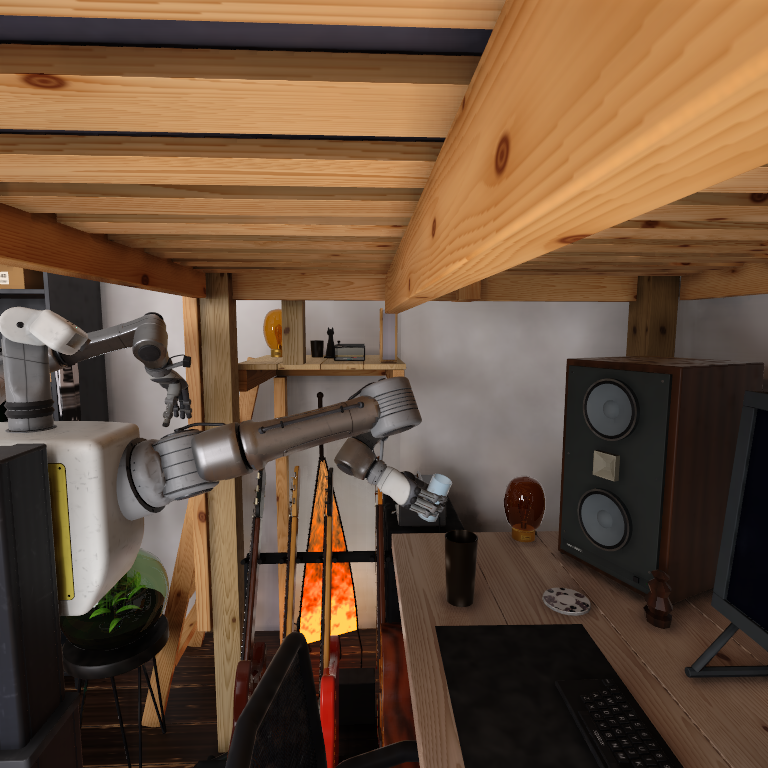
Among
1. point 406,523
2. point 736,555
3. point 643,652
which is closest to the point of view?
point 736,555

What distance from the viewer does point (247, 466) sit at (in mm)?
840

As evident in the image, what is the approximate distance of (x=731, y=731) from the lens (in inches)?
31.24

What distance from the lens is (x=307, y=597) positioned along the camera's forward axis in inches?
75.24

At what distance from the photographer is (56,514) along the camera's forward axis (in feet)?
2.35

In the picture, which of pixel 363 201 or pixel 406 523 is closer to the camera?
pixel 363 201

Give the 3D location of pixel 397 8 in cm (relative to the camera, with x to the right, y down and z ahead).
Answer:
(0.7, -19.1, 24.5)

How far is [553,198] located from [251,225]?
67.6 cm

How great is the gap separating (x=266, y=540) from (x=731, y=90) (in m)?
2.41

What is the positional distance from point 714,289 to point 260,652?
1743mm

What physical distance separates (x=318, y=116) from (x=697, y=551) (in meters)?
1.29

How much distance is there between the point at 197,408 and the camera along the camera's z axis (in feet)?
4.93

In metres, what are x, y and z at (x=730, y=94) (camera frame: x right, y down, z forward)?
(0.068, -0.057, 0.094)

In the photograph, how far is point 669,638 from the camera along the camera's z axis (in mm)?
1031

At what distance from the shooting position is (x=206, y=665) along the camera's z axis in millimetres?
2092

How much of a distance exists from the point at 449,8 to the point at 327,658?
1575 mm

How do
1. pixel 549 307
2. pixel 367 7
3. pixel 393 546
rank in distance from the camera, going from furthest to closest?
1. pixel 549 307
2. pixel 393 546
3. pixel 367 7

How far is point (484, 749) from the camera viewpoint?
0.76 meters

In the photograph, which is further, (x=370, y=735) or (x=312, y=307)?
(x=312, y=307)

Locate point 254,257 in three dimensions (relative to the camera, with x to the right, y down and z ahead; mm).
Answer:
(-301, -294, 1117)

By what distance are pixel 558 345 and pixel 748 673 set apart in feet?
3.93

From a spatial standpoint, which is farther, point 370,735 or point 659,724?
point 370,735

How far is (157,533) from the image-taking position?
2.25 metres
